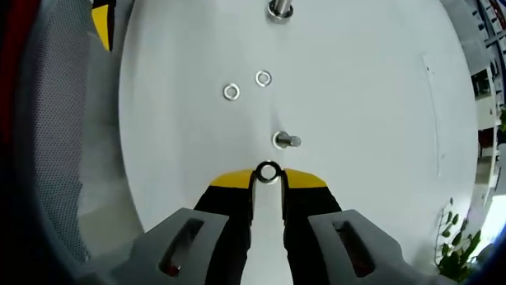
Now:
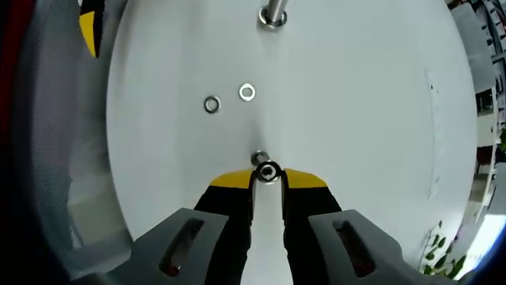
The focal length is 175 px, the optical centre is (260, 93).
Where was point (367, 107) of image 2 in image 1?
[373, 89]
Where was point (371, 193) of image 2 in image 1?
[385, 171]
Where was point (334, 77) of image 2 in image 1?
[341, 62]
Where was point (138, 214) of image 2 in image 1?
[153, 212]
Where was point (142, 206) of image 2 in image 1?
[159, 204]
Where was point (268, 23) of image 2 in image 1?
[276, 15]
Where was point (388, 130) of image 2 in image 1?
[394, 110]
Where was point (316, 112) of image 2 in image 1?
[328, 94]
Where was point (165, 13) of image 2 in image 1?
[175, 11]
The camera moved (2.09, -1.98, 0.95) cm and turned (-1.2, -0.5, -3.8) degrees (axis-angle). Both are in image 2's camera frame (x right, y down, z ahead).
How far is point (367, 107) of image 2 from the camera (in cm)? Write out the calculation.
Same point in image 1: (373, 89)
Lens distortion: too large to triangulate
Depth by eye ~ 21.2 cm
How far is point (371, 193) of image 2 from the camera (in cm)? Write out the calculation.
Same point in image 1: (385, 171)
Lens distortion: too large to triangulate
Depth by eye ~ 18.9 cm
